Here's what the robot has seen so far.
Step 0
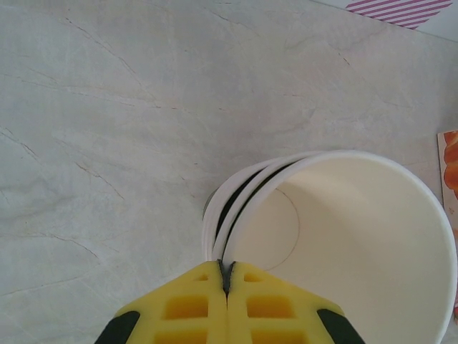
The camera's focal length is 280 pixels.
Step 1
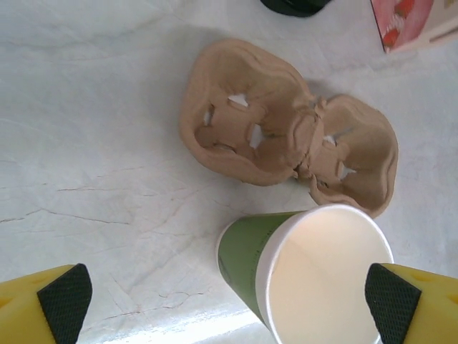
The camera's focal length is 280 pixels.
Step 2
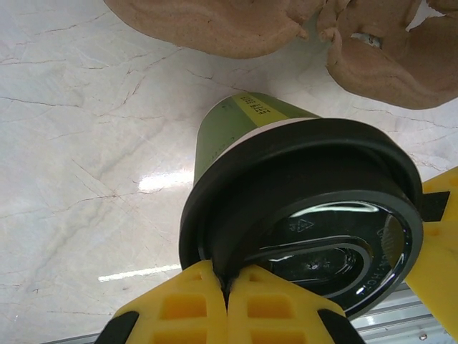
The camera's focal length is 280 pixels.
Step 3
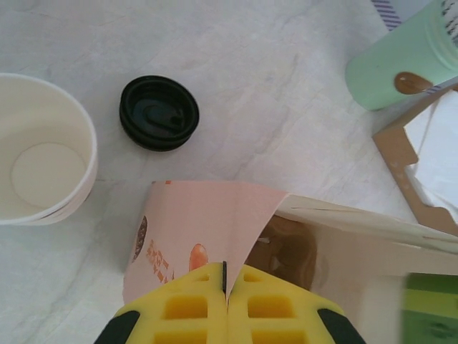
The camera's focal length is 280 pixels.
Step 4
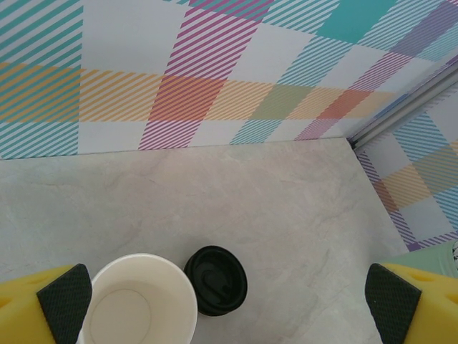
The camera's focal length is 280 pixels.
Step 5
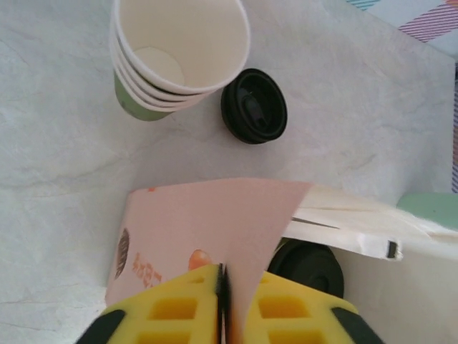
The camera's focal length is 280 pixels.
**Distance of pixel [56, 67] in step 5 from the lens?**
About 0.277 meters

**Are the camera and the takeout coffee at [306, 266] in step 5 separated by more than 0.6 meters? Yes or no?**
No

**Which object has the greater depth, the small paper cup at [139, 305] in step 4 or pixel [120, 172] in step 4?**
Pixel [120, 172] in step 4

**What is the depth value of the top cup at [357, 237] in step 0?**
About 0.135 meters

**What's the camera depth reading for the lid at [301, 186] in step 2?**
About 0.072 meters

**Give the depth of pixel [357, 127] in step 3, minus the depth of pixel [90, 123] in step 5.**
0.182 meters

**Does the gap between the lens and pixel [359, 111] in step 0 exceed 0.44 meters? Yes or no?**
No

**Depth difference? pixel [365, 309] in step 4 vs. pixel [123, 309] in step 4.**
About 0.199 meters

